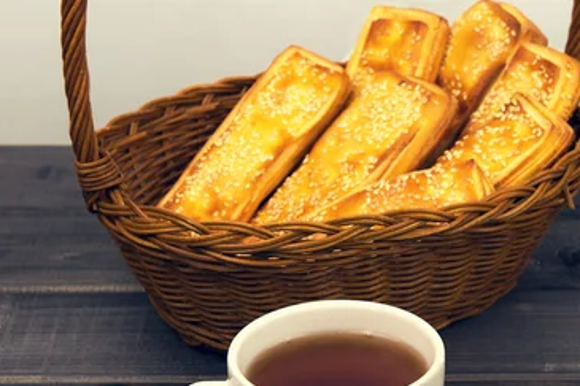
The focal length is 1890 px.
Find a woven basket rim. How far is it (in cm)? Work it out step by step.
Position in the image: (332, 229)
Edges: (104, 196), (571, 200)
Apparent size = √((571 - 104)² + (200 - 196)²) = 467 px
Actual size ≈ 21.6 cm
Depth = focal length · actual size / apparent size = 1890 · 21.6 / 467 = 87.4 cm
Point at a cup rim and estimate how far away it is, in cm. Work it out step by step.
Position in the image: (336, 305)
Edges: (228, 356), (445, 350)
Apparent size = √((445 - 228)² + (356 - 350)²) = 217 px
Actual size ≈ 8.5 cm
Depth = focal length · actual size / apparent size = 1890 · 8.5 / 217 = 74.0 cm
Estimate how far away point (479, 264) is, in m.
0.92
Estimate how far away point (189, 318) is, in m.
0.91
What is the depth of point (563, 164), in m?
0.93
